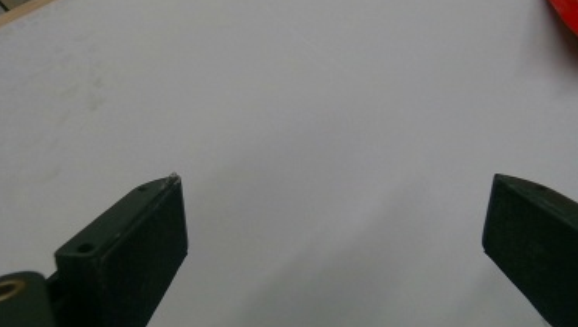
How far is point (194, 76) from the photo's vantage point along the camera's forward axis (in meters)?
0.225

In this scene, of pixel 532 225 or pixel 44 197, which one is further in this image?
pixel 44 197

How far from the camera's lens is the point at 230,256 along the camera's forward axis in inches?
5.86

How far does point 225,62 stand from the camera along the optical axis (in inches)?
8.98

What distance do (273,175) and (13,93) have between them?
8.66 inches

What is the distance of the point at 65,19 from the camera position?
305mm

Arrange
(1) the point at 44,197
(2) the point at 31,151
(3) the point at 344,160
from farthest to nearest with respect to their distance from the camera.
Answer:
(2) the point at 31,151 > (1) the point at 44,197 > (3) the point at 344,160

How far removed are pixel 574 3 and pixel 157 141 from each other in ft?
0.795

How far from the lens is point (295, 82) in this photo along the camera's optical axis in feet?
0.671

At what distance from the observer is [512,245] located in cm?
8.4

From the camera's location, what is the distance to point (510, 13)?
204mm

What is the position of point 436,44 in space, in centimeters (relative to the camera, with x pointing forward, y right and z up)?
(20.1, 8.9, 7.2)

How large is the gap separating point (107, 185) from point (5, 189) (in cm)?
6.6

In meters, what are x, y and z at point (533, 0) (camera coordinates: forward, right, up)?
(0.207, 0.153, 0.102)

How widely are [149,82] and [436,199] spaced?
0.193m

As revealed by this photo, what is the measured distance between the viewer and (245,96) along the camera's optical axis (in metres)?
0.206

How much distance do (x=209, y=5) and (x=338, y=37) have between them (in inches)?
4.67

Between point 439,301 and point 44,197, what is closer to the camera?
point 439,301

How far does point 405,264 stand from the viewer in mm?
132

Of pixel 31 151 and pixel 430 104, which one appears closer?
pixel 430 104

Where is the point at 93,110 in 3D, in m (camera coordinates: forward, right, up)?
(0.225, -0.128, 0.035)

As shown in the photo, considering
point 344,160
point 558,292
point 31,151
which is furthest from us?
point 31,151

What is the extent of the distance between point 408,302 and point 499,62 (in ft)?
0.470
